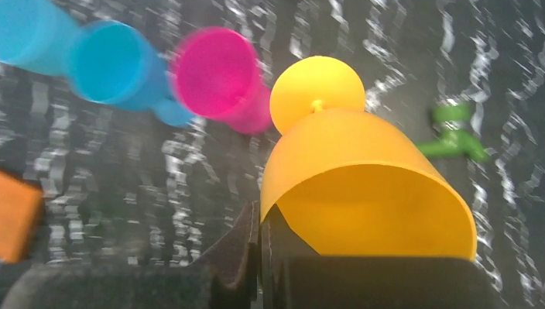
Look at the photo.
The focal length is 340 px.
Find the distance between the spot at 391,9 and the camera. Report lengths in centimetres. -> 45.5
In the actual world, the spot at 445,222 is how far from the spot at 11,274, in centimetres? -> 63.5
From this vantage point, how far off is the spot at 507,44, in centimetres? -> 43.3
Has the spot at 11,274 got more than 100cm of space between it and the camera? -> nope
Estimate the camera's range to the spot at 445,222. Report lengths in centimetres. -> 12.8
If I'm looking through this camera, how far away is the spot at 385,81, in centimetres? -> 45.0
